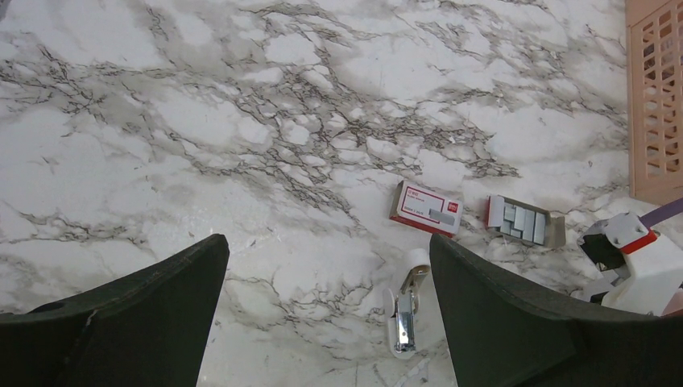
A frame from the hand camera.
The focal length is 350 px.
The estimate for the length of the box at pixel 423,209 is 7.2 centimeters.
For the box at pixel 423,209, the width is 4.0 centimeters.
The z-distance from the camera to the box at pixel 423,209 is 34.8 centimeters.
